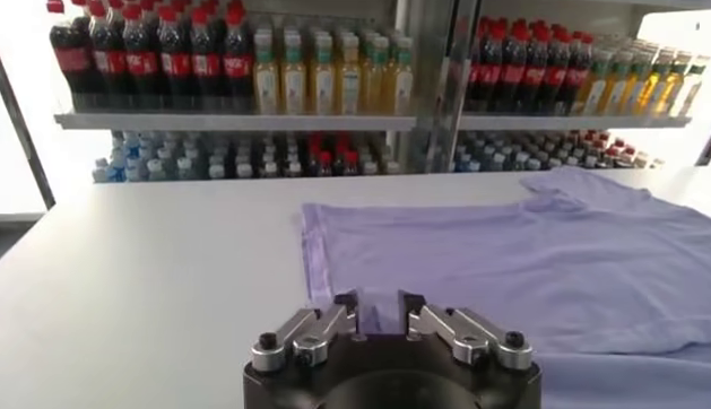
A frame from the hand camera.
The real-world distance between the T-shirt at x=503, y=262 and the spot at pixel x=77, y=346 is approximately 14.6 inches.
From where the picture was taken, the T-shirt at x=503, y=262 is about 14.9 inches away.
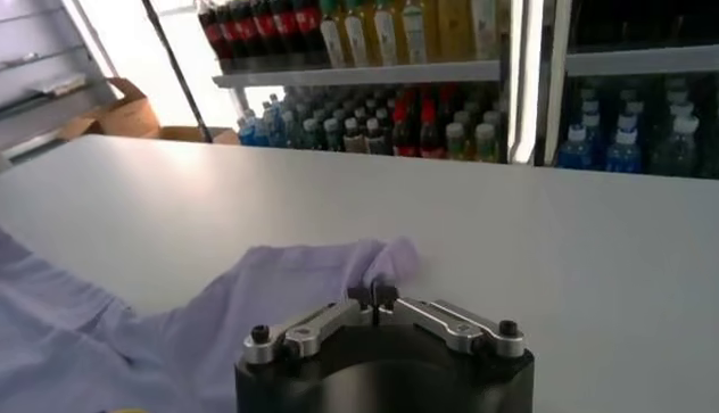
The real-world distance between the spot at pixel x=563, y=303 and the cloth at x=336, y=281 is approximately 5.6 inches.
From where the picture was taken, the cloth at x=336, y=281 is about 10.4 inches away.
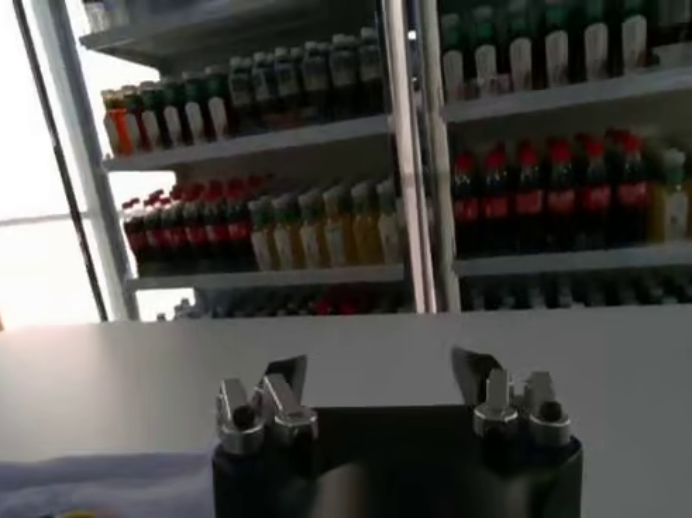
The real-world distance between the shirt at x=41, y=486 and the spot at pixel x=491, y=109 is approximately 38.9 inches.
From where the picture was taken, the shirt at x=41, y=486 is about 15.7 inches away.
